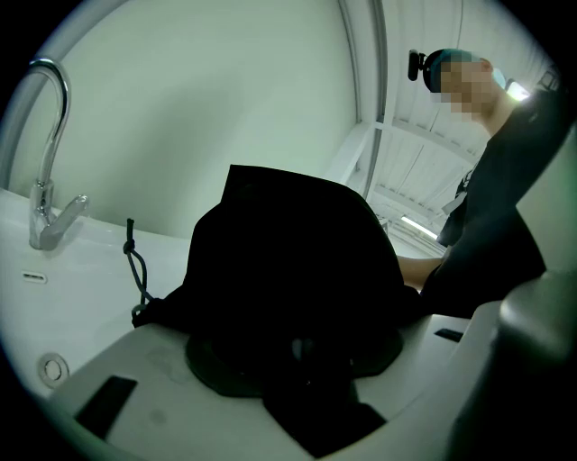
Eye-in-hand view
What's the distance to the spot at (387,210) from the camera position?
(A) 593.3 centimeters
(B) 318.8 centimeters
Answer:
B
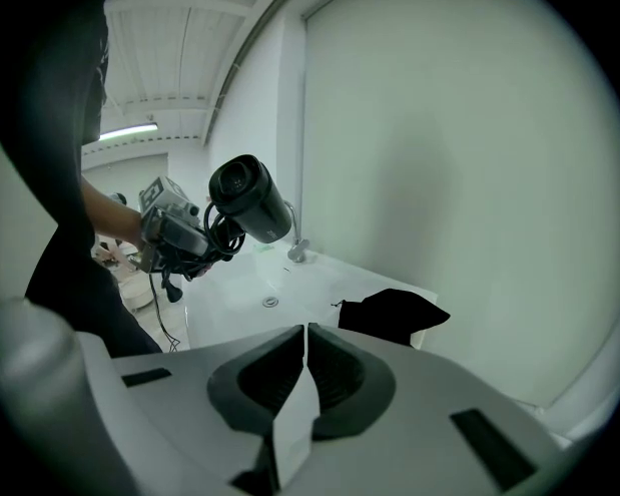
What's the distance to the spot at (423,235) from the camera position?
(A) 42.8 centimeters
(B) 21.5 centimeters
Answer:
A
